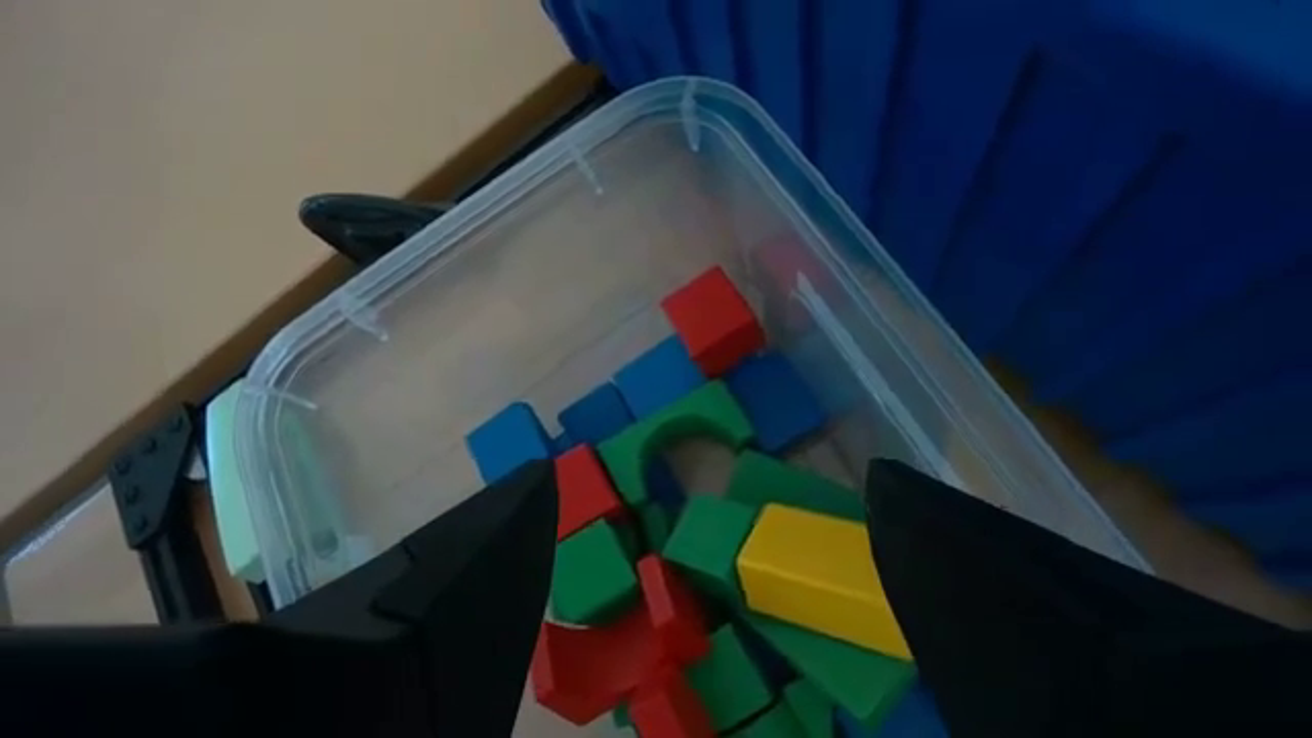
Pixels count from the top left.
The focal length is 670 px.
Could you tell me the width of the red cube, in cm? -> 3.2
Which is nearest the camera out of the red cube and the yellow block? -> yellow block
